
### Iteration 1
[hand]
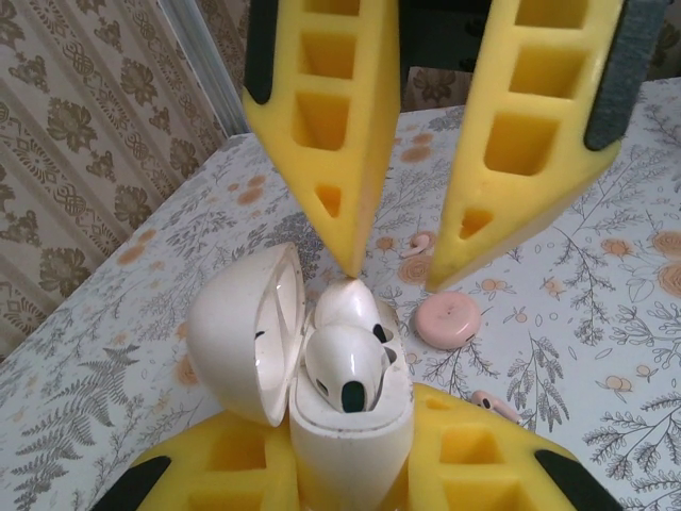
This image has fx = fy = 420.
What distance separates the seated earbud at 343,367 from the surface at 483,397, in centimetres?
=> 23 cm

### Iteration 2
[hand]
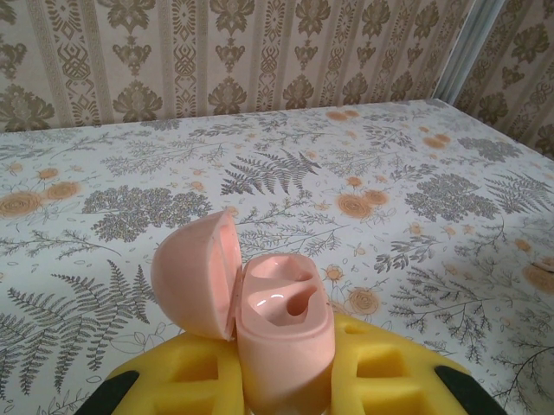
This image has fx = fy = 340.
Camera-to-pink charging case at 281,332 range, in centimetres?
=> That's 6 cm.
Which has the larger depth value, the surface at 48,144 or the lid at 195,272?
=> The surface at 48,144, it's more distant.
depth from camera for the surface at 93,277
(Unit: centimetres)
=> It's about 29 cm away.
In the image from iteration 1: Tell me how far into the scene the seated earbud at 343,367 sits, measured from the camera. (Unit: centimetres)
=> 6 cm, roughly.
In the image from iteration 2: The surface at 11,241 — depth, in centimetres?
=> Approximately 30 cm.
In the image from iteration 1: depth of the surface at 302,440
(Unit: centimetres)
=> 6 cm.
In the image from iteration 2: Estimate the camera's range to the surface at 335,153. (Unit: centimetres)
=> Estimated at 52 cm.
